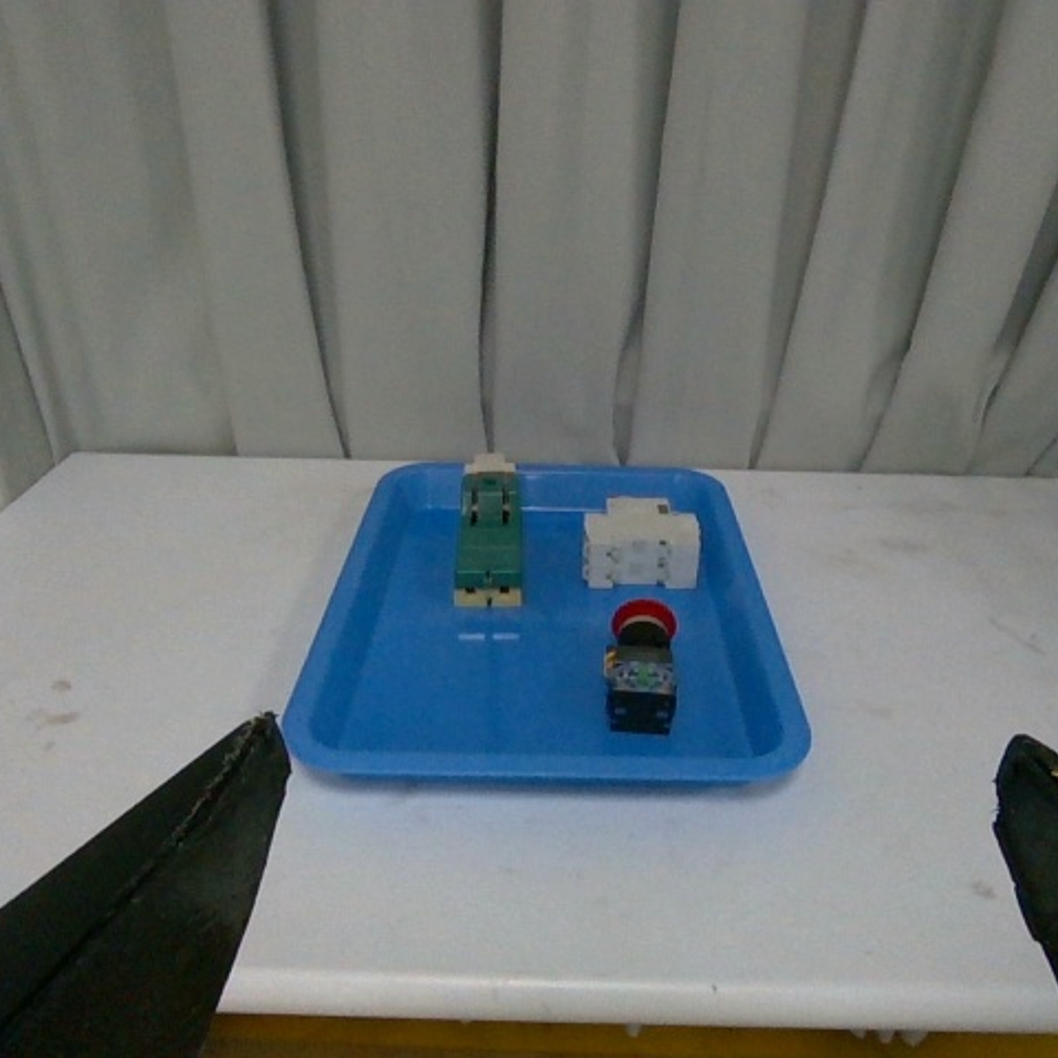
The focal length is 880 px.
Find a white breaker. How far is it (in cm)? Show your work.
Location: (640, 541)
Edges: (585, 542), (699, 542)
Apparent size = 699 − 585 = 114 px
True size ≈ 7.6 cm
Distance from the camera = focal length × true size / apparent size = 880 × 7.6 / 114 = 58.7 cm
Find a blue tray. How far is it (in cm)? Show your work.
Location: (419, 684)
Edges: (324, 621), (771, 626)
Apparent size = √((771 − 324)² + (626 − 621)²) = 447 px
True size ≈ 25.9 cm
Distance from the camera = focal length × true size / apparent size = 880 × 25.9 / 447 = 51.0 cm
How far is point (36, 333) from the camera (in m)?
0.691
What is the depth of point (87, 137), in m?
0.607
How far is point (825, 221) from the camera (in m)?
0.628
